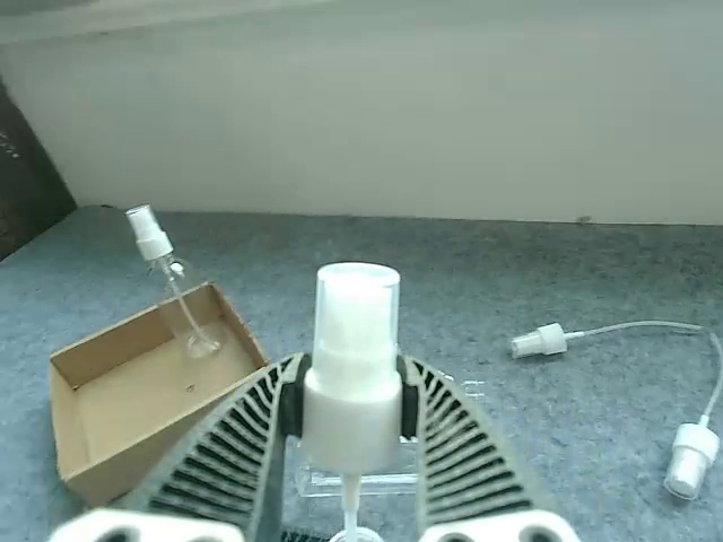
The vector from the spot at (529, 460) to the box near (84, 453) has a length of 12.9 inches.
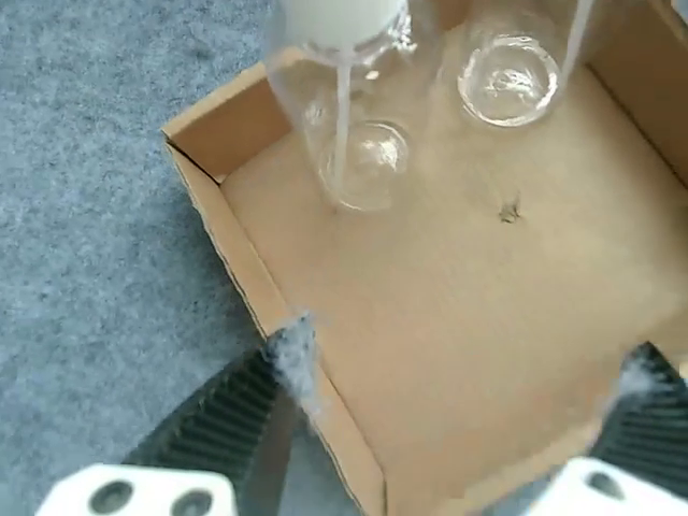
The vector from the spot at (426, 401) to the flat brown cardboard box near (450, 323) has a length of 1.1 inches.
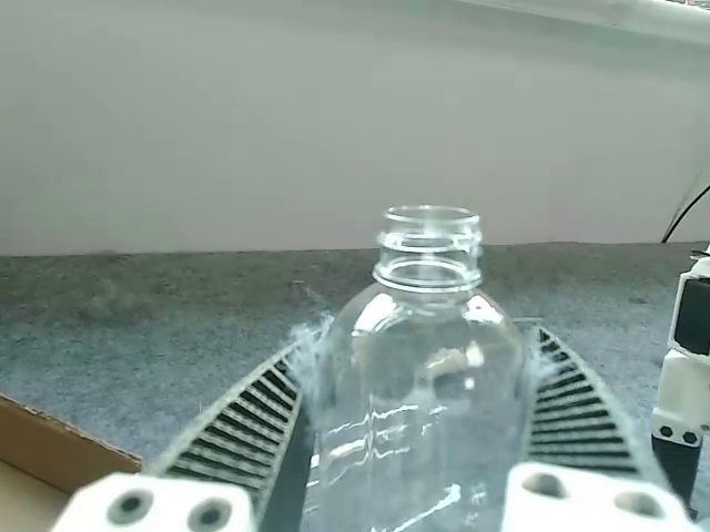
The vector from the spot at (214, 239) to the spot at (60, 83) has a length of 6.6 inches.
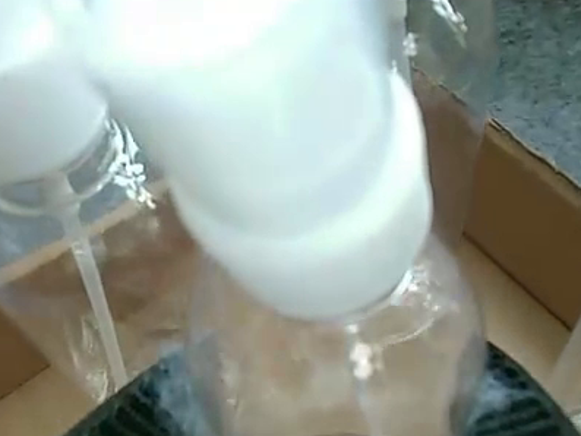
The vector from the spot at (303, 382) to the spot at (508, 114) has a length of 6.3 inches.
